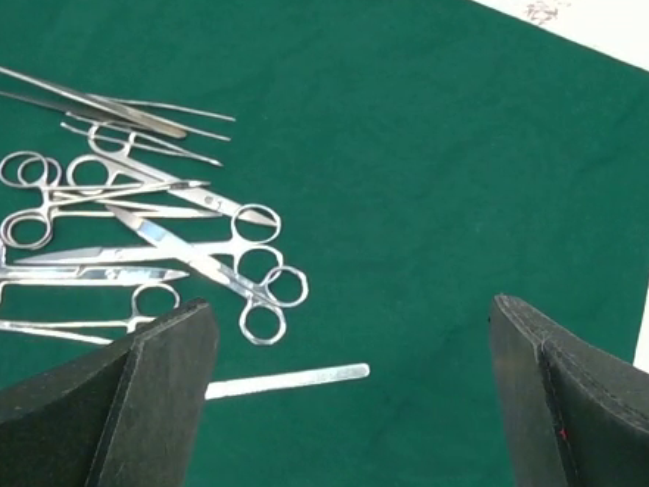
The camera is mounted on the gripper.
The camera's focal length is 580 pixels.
Prompt: What's the distance from my viewpoint to the flat steel handle at (289, 381)? Answer in inches.
Response: 14.3 inches

Prompt: How far into the scene is the dark green cloth at (462, 143), counting from the camera? Answer in inches.
Response: 16.2 inches

Prompt: Not the pixel distance, the real one: how far is the dark green cloth at (462, 143) from the flat steel handle at (289, 381)? Answer in inches.
Response: 8.1 inches

Prompt: camera to the spot at pixel (237, 172) distance pls
Answer in inches.
Response: 15.4 inches

Prompt: Can you tell if the spot at pixel (587, 80) is more than 40 inches away from the camera? True or false?
Response: False

Prompt: Let me know the depth of the spot at pixel (305, 399). Answer in inches.
Response: 14.3 inches

